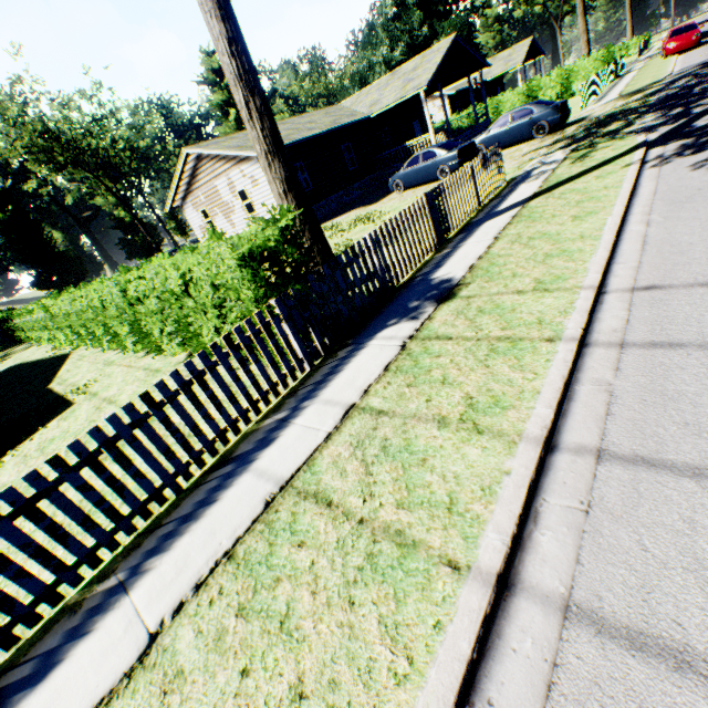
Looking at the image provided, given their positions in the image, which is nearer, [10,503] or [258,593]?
[258,593]

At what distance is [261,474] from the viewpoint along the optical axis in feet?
12.8

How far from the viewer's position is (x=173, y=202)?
1019 inches

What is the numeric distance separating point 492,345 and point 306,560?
305cm

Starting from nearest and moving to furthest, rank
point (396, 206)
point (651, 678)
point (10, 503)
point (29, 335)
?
point (651, 678) < point (10, 503) < point (396, 206) < point (29, 335)

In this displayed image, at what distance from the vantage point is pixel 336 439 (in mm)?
3887

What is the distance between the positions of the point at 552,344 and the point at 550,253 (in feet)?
8.76

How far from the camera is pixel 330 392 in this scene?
478cm

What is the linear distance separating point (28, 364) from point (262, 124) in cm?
1992

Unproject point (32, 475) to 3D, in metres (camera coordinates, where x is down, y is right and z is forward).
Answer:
(1.12, -2.96, 3.26)

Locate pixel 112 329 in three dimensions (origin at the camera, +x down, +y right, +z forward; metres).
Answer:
(-0.77, -7.50, 10.98)

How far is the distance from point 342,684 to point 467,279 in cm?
562

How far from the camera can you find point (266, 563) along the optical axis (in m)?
2.91

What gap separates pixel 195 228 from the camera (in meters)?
26.5

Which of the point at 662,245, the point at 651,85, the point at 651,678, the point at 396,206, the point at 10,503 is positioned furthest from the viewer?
the point at 651,85

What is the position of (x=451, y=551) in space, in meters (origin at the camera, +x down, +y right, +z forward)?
(1.36, 0.67, 2.43)

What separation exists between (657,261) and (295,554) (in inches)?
219

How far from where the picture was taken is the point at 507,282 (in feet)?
18.1

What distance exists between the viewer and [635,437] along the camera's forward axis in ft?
9.01

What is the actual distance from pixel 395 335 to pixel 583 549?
11.9 ft

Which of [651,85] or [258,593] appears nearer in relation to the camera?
[258,593]

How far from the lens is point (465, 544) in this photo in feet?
8.00

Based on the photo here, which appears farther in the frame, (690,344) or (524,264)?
(524,264)
